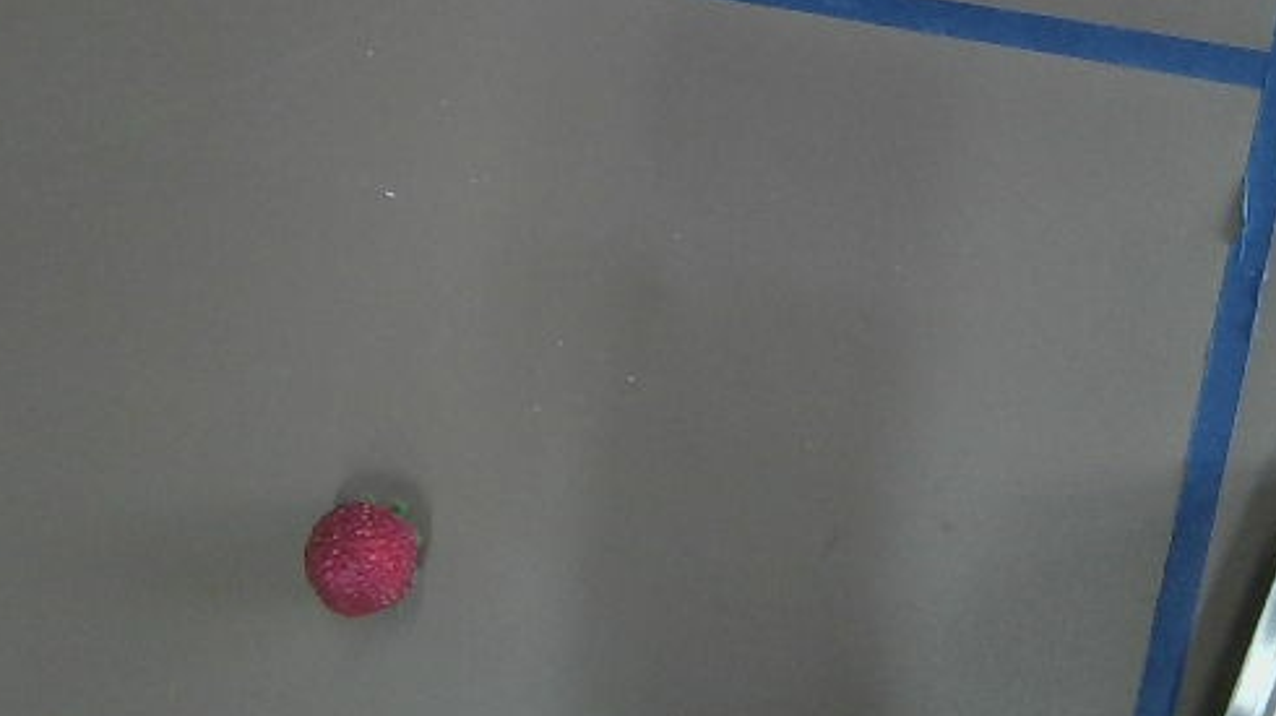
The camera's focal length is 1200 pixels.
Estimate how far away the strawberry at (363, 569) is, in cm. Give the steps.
Actual size ~ 3.2 cm
Edge pixels: (363, 501), (363, 615)
Size in pixels = 615 - 501 = 114 px
Depth = focal length * actual size / size in pixels = 1200 * 3.2 / 114 = 33.7 cm
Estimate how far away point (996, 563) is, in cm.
33.5
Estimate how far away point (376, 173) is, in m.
0.367
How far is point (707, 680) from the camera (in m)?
0.348
